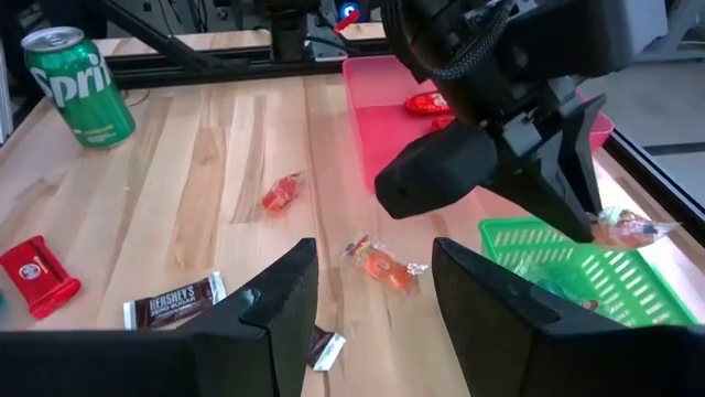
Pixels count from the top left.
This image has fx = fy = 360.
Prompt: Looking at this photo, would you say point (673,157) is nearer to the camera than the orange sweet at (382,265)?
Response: Nope

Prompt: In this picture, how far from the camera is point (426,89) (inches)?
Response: 19.3 inches

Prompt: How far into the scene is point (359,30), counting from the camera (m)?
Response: 0.649 meters

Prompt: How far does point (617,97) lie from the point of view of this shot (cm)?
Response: 208.5 centimeters

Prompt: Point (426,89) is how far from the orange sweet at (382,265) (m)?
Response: 0.280 meters

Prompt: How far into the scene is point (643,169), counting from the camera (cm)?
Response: 38.2 centimeters

